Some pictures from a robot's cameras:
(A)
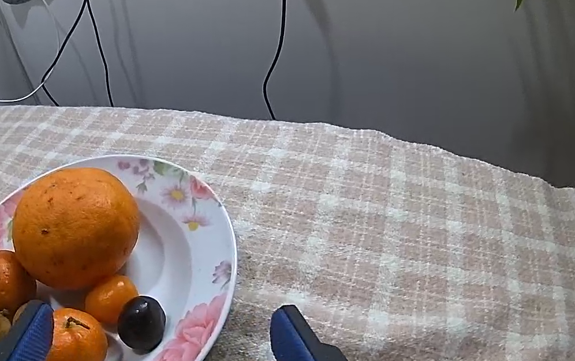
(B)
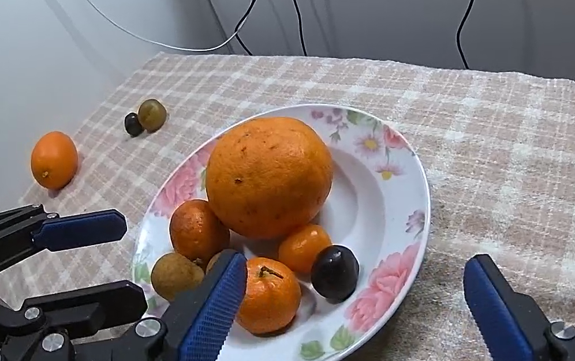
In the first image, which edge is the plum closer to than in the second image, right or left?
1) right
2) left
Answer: 2
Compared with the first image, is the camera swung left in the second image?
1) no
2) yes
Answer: 2
